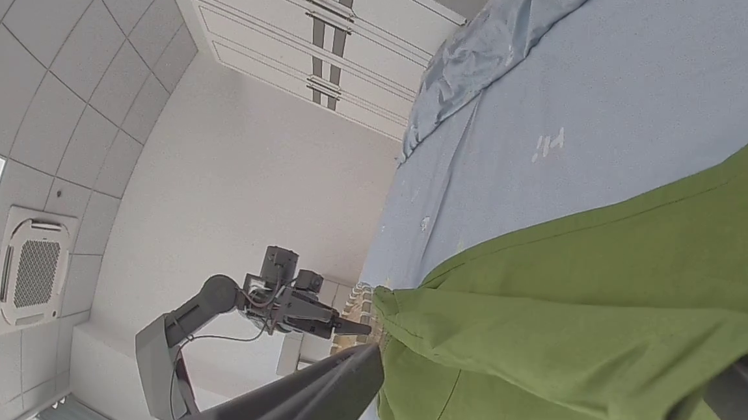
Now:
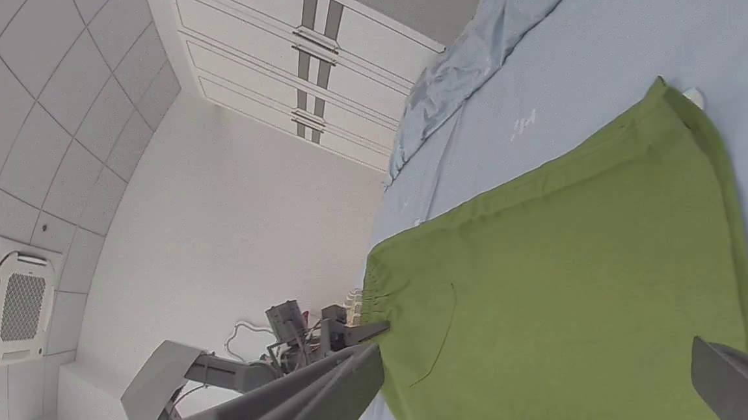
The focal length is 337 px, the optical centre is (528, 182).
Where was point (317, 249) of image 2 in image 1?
[331, 215]
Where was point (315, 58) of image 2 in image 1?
[330, 26]
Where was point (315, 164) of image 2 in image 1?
[332, 130]
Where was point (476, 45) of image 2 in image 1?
[497, 29]
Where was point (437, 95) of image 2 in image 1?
[453, 78]
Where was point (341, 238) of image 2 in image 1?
[355, 205]
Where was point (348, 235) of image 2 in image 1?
[362, 202]
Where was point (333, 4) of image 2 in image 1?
out of view
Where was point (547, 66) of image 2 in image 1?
[580, 73]
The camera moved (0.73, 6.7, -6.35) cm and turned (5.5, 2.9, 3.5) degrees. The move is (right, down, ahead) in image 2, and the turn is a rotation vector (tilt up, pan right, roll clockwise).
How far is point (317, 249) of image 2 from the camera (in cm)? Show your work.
Same point in image 1: (331, 215)
Lens distortion: too large to triangulate
Depth ~ 266.6 cm
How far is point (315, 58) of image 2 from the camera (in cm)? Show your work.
Same point in image 1: (330, 26)
Lens distortion: too large to triangulate
Depth ~ 148.9 cm
